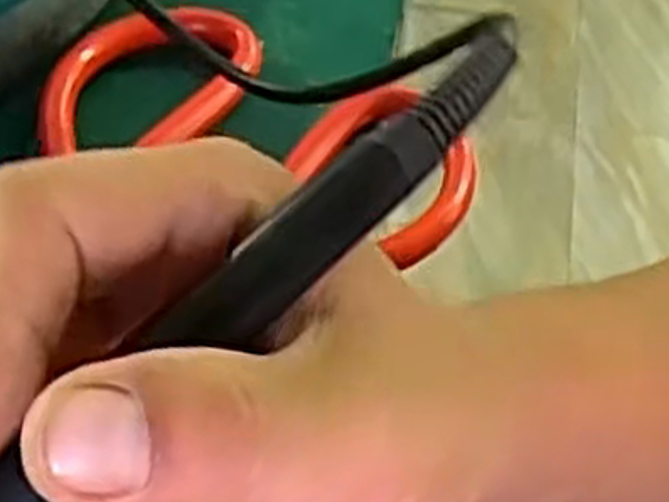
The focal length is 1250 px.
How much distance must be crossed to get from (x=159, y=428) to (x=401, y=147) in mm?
64

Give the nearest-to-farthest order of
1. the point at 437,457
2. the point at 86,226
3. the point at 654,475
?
1. the point at 86,226
2. the point at 437,457
3. the point at 654,475

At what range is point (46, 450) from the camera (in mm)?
171

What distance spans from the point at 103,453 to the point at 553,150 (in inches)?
60.33

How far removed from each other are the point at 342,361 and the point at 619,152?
1541 millimetres

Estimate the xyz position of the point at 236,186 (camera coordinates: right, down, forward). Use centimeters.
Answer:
(-1.7, -1.1, 21.1)

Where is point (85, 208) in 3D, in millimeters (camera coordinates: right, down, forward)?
(-39, -7, 195)

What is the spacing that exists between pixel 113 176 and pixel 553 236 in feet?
5.013

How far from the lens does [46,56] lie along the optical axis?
0.408 m

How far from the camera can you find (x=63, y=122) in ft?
1.242

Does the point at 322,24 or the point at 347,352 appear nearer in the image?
the point at 347,352

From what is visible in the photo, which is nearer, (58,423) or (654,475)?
(58,423)

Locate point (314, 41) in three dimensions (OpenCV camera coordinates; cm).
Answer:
(-0.8, -7.6, 45.8)

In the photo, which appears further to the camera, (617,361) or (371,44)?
(371,44)

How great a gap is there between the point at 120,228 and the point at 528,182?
59.05 inches

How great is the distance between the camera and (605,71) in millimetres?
1782

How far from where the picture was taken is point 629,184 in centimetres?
169.1

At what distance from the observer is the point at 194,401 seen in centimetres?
17.8

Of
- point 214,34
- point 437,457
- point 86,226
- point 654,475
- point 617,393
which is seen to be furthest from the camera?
point 214,34

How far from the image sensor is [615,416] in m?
0.272

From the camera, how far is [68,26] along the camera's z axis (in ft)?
1.352

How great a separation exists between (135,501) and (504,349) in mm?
97

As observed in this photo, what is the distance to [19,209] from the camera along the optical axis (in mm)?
191
